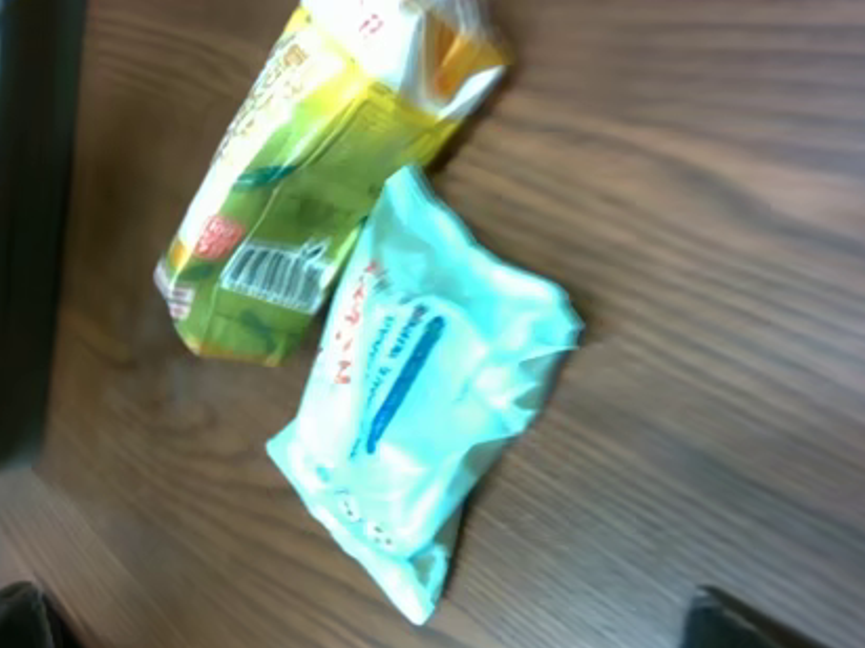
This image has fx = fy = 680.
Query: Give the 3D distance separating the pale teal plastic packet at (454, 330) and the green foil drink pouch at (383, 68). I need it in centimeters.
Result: The Euclidean distance from the pale teal plastic packet at (454, 330) to the green foil drink pouch at (383, 68) measures 7.3 centimeters.
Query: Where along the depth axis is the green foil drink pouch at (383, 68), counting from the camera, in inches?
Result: In camera coordinates, the green foil drink pouch at (383, 68) has a depth of 7.1 inches.
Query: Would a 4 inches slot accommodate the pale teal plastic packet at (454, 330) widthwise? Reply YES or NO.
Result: YES.
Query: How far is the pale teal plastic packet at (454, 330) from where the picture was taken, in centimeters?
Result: Seen from the camera, the pale teal plastic packet at (454, 330) lies at a depth of 19.4 centimeters.
